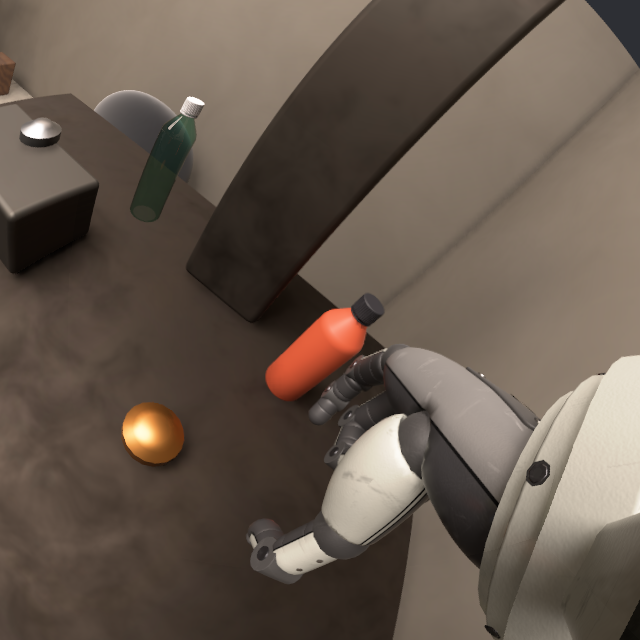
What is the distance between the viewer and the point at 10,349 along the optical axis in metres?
0.190

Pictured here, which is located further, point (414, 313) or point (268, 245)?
point (414, 313)

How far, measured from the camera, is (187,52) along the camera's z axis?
0.874 m

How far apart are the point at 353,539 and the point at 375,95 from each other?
0.298 metres

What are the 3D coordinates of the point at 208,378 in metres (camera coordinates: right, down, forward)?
(-0.117, 0.062, 0.320)

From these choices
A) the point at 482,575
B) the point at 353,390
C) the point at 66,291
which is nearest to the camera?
the point at 482,575

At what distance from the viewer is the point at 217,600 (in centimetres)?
18.3

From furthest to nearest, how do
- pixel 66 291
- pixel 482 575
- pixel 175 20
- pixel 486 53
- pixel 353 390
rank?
pixel 175 20, pixel 66 291, pixel 486 53, pixel 353 390, pixel 482 575

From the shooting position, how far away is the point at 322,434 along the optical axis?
370 mm

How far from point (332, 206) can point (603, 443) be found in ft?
0.968

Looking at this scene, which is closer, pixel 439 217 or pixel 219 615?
pixel 219 615

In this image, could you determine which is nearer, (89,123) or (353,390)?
(353,390)

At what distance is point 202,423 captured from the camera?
0.285 metres

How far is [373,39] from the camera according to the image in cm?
19.7

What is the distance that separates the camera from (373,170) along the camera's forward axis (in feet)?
0.869

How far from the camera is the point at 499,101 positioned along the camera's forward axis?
0.751 metres

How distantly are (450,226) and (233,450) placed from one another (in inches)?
40.49

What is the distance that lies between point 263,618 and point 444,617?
22.7 cm

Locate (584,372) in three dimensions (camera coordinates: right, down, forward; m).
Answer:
(0.364, 0.072, 0.332)

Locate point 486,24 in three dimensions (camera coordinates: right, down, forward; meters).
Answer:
(0.140, -0.249, 0.161)

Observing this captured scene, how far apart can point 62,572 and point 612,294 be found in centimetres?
71.2

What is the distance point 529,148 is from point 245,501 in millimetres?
1193

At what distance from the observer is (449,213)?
1.010 metres
